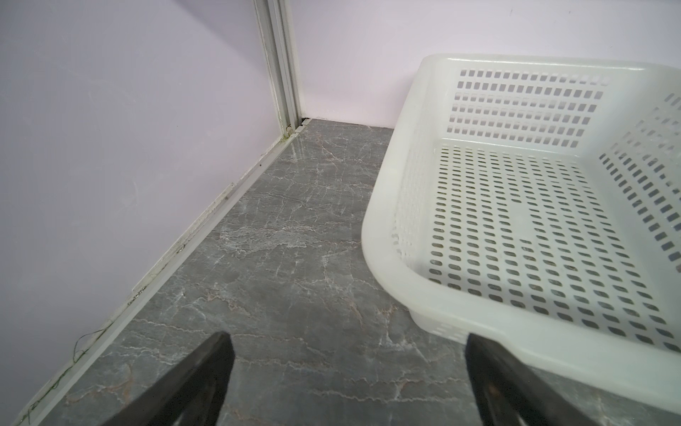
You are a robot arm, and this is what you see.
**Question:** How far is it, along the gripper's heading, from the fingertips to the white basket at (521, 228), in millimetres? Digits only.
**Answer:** 144

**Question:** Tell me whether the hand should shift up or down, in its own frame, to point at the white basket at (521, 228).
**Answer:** down

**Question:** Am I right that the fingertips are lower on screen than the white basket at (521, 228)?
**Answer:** yes

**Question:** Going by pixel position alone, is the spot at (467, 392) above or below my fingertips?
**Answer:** below

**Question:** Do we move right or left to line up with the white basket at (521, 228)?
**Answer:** right

